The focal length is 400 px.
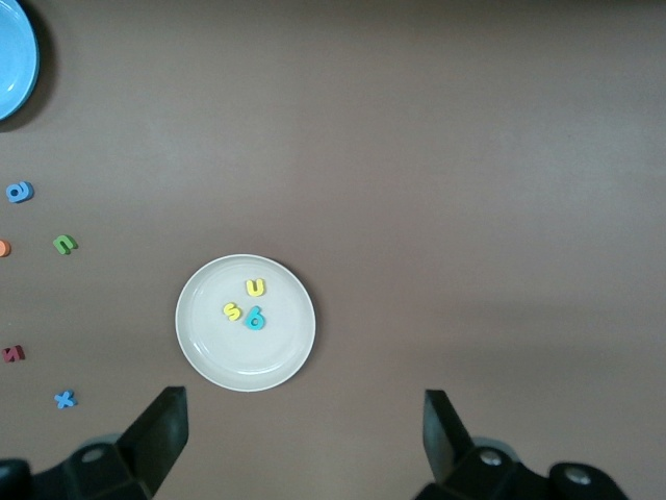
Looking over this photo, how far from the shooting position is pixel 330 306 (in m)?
0.582

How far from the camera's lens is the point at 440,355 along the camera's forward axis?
0.586 metres

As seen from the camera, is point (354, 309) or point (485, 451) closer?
point (485, 451)

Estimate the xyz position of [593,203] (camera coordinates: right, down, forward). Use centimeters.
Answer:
(35.8, -6.7, 55.4)

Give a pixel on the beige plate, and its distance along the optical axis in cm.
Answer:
(224, 359), 59.2 cm

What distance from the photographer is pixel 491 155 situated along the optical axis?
55.1 cm

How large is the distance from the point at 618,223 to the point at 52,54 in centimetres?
82.1

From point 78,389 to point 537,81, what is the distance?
80.0cm

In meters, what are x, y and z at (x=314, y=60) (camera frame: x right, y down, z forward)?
(-0.028, -0.259, 0.544)

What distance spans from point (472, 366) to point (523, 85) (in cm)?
39.7

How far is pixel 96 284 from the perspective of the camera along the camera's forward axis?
1.934 feet

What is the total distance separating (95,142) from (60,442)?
0.464 metres

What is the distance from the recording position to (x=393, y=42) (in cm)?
53.8

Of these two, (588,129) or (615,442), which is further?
(615,442)

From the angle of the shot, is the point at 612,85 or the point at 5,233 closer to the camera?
the point at 612,85

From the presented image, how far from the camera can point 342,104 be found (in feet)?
1.802

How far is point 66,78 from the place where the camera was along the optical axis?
0.557 metres

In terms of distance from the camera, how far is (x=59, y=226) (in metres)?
0.581
